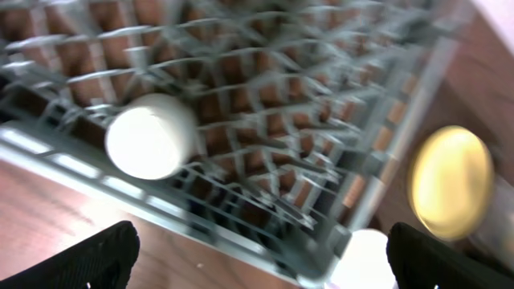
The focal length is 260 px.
Would a 50 mm advance of the TCP along its approach vector fall short of the small white cup at 150,137?
Yes.

The gripper needs to line up with the small white cup at 150,137; what side-to-side move does that take (mm)?
81 mm left.

